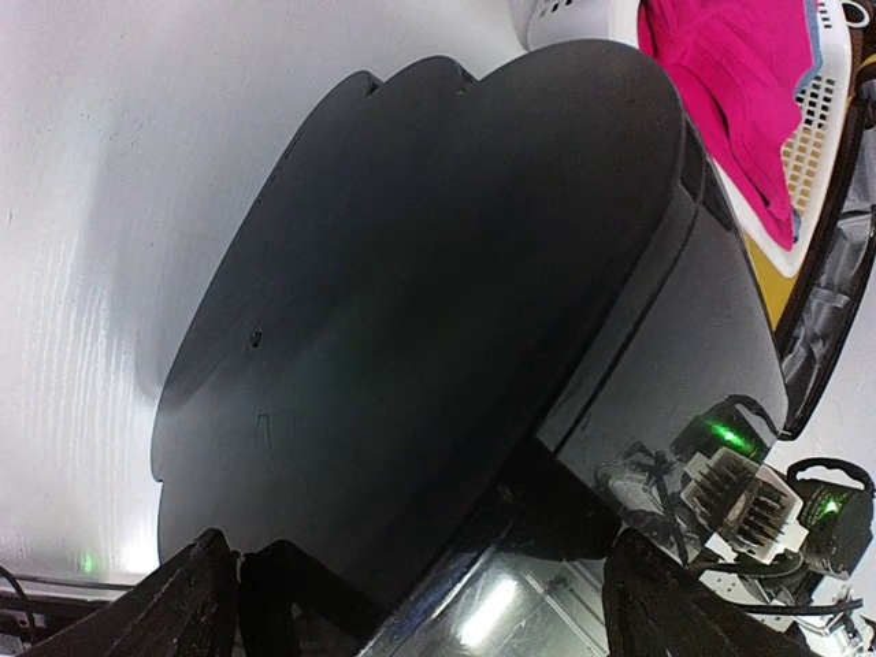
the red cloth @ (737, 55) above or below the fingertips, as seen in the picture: above
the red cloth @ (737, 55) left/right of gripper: right
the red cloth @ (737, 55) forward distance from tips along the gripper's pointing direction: 7 inches
